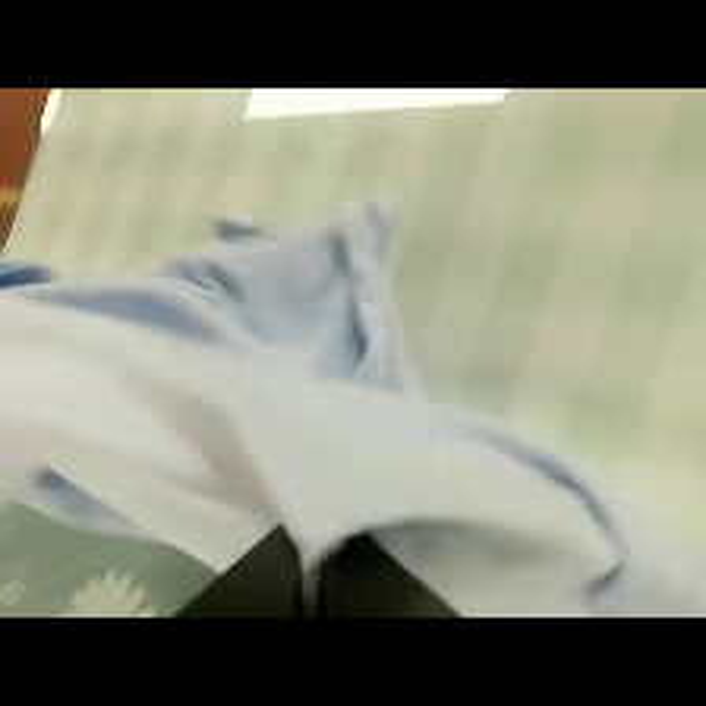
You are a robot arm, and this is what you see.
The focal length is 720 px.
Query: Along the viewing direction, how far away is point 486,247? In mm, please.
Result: Close to 480 millimeters.
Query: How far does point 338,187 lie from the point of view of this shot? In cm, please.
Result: Its depth is about 56.6 centimeters.
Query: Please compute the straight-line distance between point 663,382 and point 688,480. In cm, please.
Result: It comes to 5.6 centimeters.
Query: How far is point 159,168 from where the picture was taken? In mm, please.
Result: Roughly 700 millimeters from the viewpoint.
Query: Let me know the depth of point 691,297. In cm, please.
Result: The camera is 40.5 centimeters from point 691,297.
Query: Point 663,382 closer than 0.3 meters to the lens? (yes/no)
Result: no
